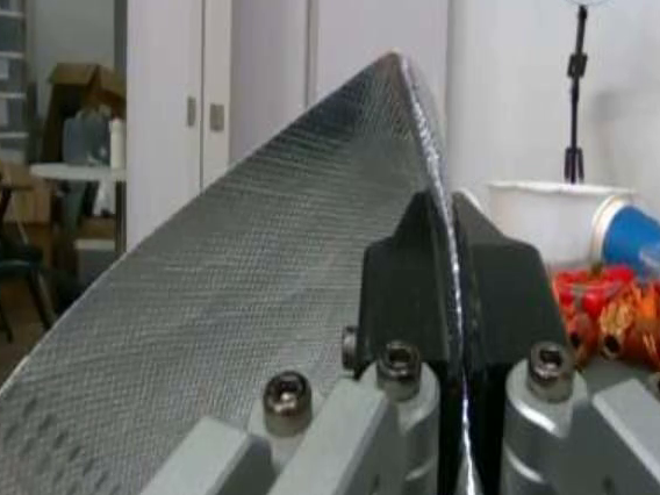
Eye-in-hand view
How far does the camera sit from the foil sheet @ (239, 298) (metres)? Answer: 0.178m
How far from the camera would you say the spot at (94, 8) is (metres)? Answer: 5.060m
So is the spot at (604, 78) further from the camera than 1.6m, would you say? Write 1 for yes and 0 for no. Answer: 0
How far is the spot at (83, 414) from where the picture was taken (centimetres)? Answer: 18.1cm
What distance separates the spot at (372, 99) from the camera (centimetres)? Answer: 16.4cm
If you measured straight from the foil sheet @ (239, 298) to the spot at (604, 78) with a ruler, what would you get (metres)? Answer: 1.099m
